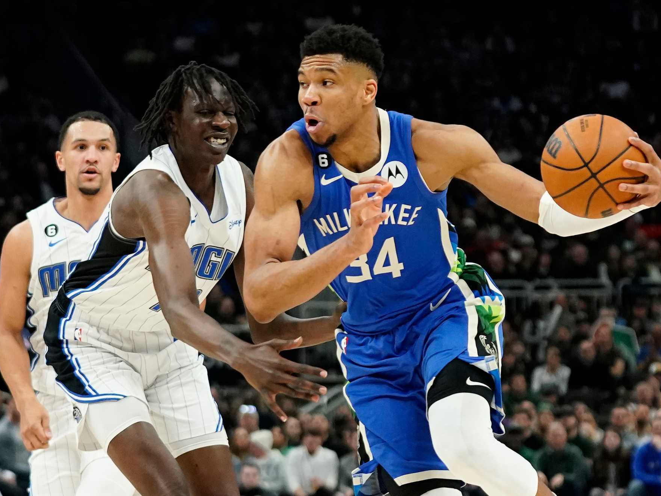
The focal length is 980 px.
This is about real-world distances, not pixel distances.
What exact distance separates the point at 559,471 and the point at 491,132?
8906 mm

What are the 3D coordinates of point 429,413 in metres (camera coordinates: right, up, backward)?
(0.39, -0.65, -3.86)

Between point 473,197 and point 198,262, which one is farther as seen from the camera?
point 473,197

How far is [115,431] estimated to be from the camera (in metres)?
4.20

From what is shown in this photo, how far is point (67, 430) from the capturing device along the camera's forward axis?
505cm

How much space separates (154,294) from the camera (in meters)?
4.55

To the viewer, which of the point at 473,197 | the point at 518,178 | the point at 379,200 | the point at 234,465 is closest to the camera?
the point at 379,200

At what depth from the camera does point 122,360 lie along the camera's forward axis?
14.8 feet

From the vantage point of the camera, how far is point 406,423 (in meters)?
4.09

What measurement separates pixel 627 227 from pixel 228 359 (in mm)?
12542

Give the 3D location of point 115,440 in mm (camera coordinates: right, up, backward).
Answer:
(-916, -820, -4180)

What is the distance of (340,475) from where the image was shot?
10249 millimetres

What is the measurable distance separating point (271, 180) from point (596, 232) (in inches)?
456

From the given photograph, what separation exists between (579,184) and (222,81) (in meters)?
1.79

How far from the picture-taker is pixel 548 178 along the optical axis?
3.94 meters

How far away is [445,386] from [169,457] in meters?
1.20

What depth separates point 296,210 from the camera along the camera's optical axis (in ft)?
13.3

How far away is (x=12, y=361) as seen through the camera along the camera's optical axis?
5.01 metres

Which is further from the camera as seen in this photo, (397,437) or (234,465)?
(234,465)

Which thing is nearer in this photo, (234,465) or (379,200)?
(379,200)

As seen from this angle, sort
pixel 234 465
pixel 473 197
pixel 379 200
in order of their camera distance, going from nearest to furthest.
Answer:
pixel 379 200, pixel 234 465, pixel 473 197

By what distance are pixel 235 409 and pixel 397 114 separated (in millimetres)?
6995

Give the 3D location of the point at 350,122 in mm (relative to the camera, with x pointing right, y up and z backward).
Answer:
(84, 535, -4187)
